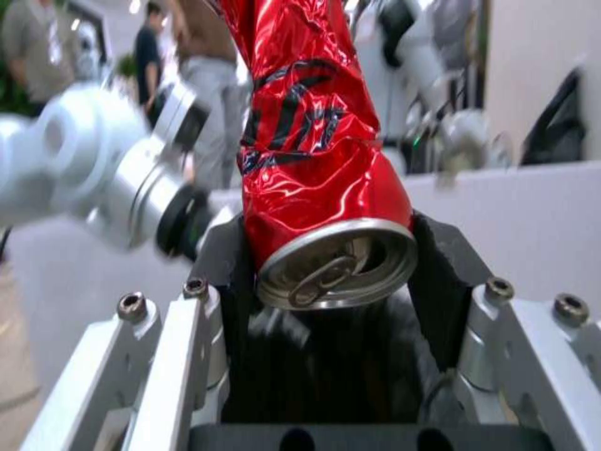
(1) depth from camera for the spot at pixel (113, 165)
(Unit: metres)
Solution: about 0.307 metres
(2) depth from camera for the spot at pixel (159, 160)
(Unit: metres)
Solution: about 0.312 metres
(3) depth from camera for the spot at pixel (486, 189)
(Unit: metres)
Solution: about 0.634 metres
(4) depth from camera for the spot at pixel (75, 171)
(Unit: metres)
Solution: about 0.293 metres
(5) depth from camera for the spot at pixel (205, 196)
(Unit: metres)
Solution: about 0.328 metres
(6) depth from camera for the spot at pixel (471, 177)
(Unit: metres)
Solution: about 0.628 metres
